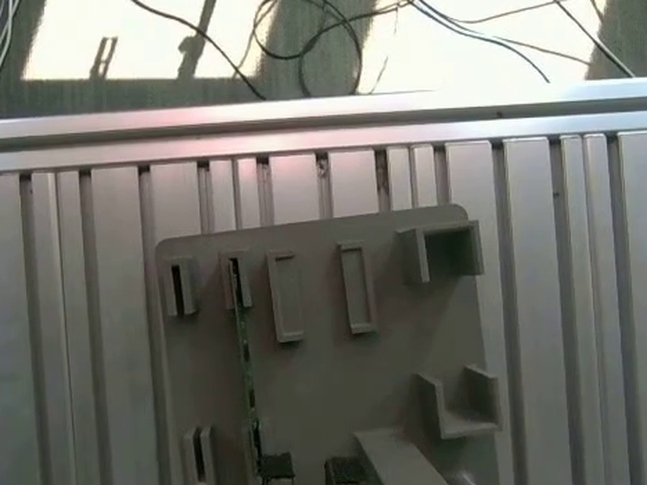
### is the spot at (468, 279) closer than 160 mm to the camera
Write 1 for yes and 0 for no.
0

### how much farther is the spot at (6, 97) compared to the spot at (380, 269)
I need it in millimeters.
791

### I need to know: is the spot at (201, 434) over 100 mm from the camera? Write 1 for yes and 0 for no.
1

